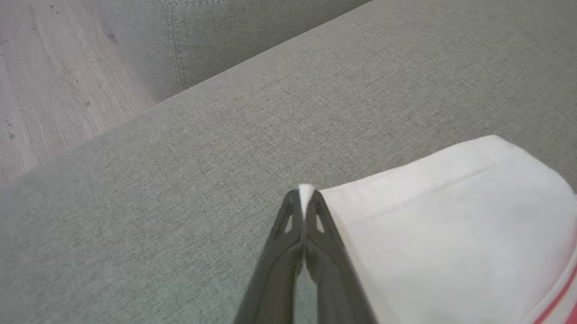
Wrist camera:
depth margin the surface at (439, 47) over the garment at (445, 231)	5.2 centimeters
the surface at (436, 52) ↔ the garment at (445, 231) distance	12.6 centimeters
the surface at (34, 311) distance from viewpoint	11.9 centimeters
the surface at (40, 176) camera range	15.7 centimeters
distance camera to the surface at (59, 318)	11.8 centimeters
